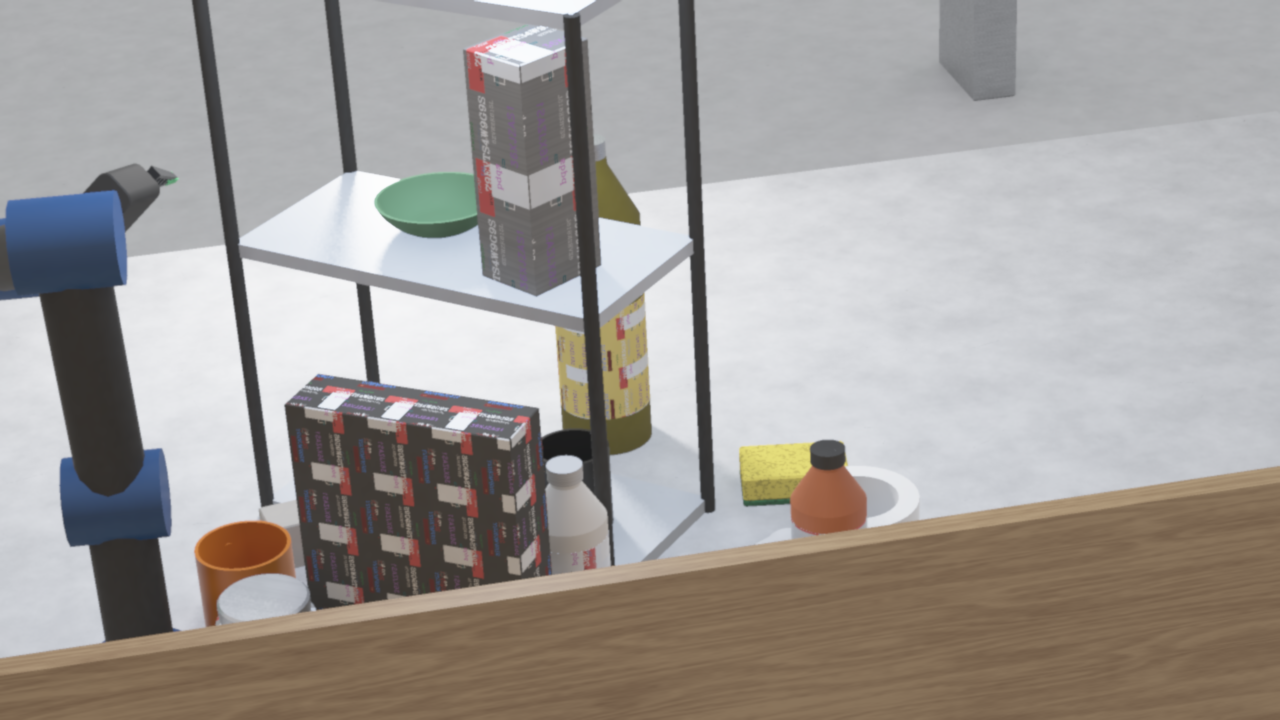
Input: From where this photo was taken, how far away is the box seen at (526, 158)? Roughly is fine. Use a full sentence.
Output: The camera is separated from the box seen at (526, 158) by 2.1 metres.
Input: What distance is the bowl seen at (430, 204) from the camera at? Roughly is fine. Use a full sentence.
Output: The picture puts the bowl seen at (430, 204) at a depth of 2.3 metres.
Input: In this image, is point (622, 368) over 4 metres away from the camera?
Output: No
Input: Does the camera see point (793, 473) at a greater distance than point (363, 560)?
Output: Yes
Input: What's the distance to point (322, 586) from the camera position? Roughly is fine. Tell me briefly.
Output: The depth of point (322, 586) is 2.1 metres.
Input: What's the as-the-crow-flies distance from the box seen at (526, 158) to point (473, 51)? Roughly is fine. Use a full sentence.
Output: The real-world distance between the box seen at (526, 158) and point (473, 51) is approximately 0.1 metres.
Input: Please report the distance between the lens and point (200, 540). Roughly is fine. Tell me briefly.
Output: Point (200, 540) has a depth from the camera of 2.1 metres.
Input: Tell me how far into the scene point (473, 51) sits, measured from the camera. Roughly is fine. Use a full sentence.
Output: The distance between the camera and point (473, 51) comes out to 2.1 metres.
